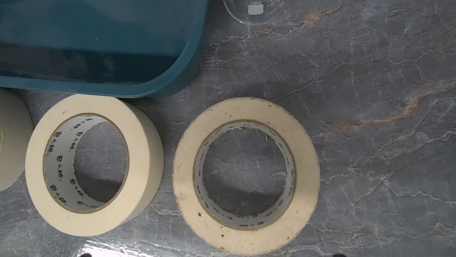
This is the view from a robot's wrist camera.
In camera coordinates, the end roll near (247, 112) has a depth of 191 millimeters.
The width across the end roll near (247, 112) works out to 114 millimeters.
